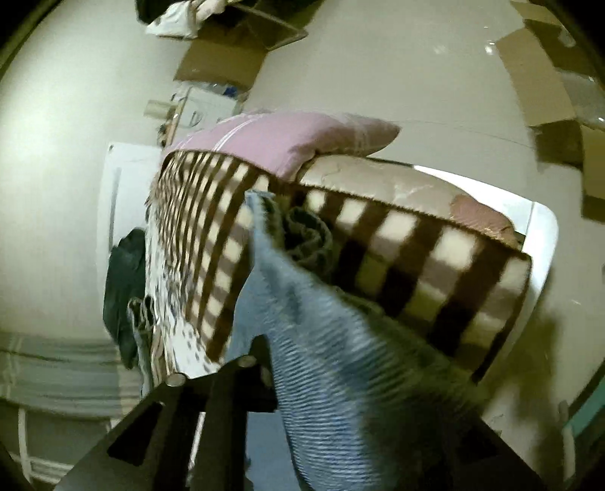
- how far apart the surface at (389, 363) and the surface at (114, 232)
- I get 2415 millimeters.
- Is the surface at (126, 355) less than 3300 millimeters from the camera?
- yep
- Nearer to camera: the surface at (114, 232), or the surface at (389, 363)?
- I'd say the surface at (389, 363).
